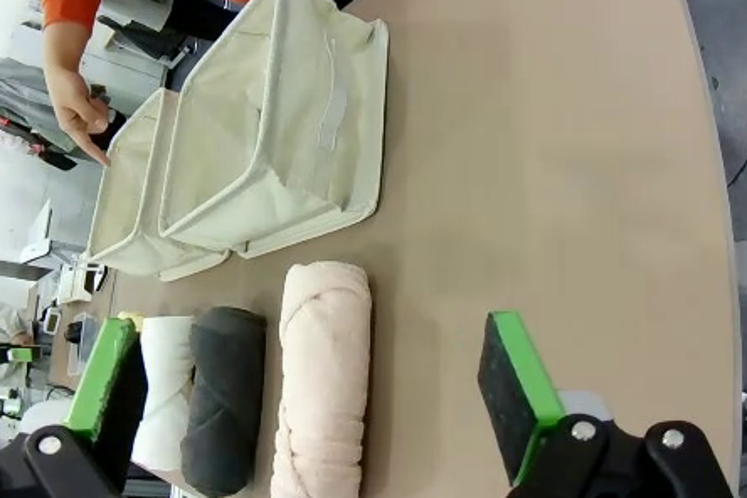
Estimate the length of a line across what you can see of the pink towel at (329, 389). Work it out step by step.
Physical size ~ 7.2 cm
Opposite edges: (281, 387), (366, 392)
Size in the image = sqrt((366 - 281)**2 + (392 - 387)**2) = 85 px
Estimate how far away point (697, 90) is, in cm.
32.0
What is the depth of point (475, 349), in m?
0.42
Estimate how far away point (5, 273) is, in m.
2.38
